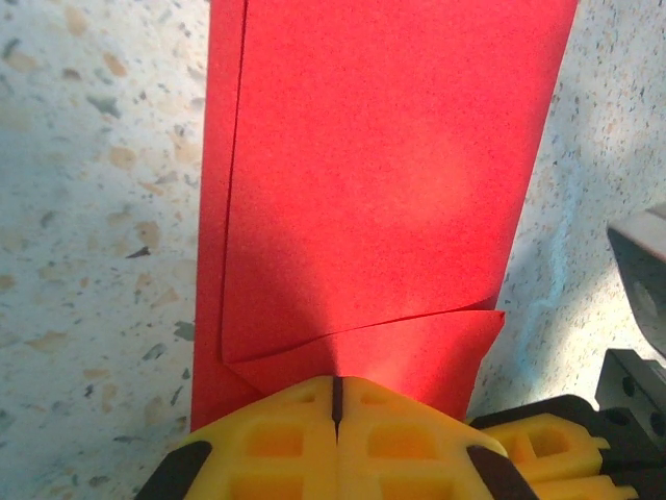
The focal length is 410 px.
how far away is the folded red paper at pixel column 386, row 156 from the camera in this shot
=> 8.4cm
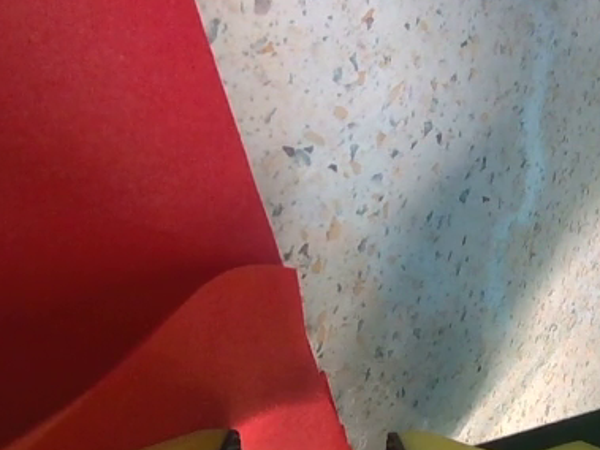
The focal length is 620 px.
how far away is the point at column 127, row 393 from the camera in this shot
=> 7.7cm
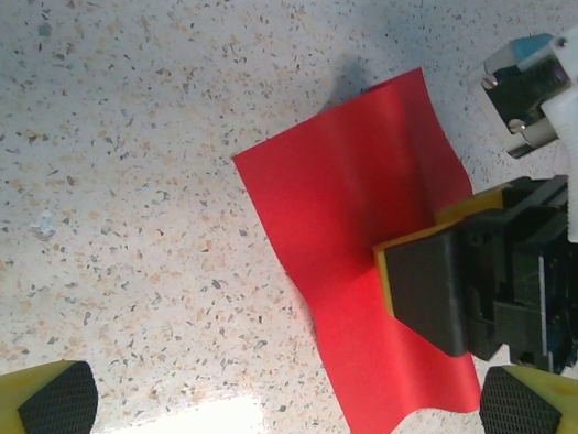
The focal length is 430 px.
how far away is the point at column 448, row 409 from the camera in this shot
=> 26.4cm
